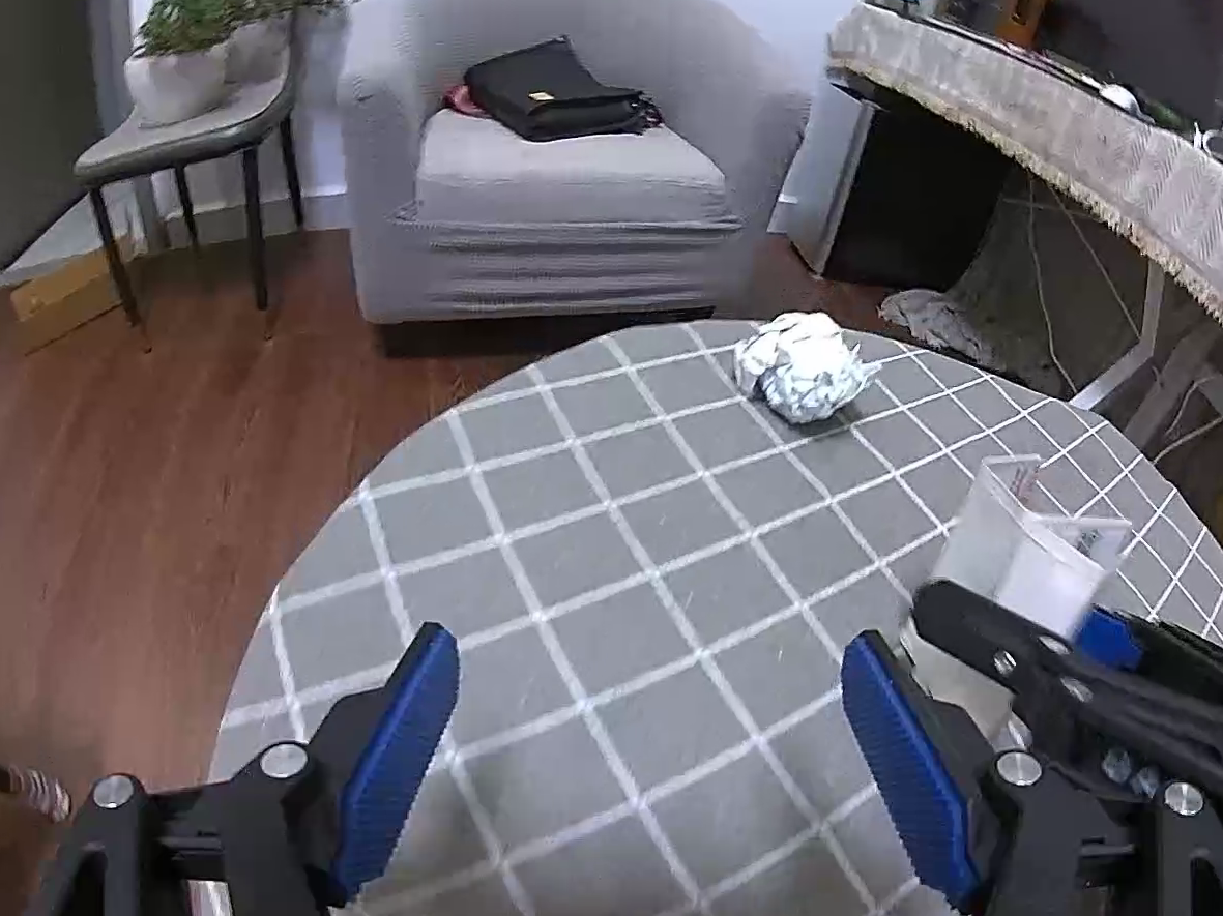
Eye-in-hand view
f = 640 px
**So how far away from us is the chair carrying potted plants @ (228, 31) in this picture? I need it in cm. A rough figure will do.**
75 centimetres.

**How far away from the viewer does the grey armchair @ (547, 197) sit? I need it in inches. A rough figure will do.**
34 inches.

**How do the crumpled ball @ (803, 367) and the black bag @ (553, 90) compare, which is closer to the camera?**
The crumpled ball.

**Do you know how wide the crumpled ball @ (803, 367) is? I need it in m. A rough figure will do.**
0.05 metres.

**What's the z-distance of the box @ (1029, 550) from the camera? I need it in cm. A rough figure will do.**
14 centimetres.

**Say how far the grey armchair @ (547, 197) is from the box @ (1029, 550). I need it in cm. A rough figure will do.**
87 centimetres.

